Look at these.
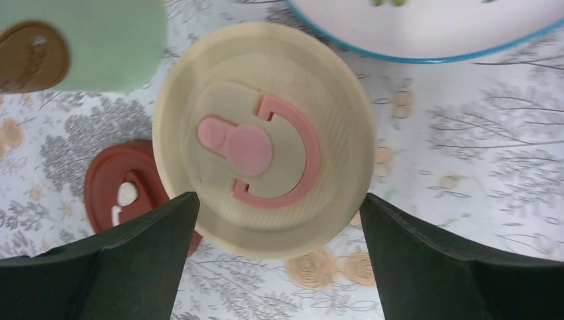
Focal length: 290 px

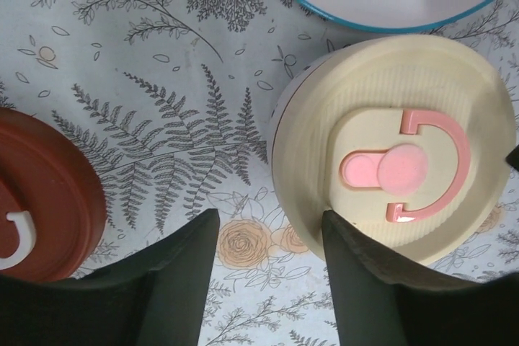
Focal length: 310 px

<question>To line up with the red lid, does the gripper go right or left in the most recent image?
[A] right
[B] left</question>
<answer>B</answer>
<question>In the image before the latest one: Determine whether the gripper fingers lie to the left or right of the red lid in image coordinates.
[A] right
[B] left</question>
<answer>A</answer>
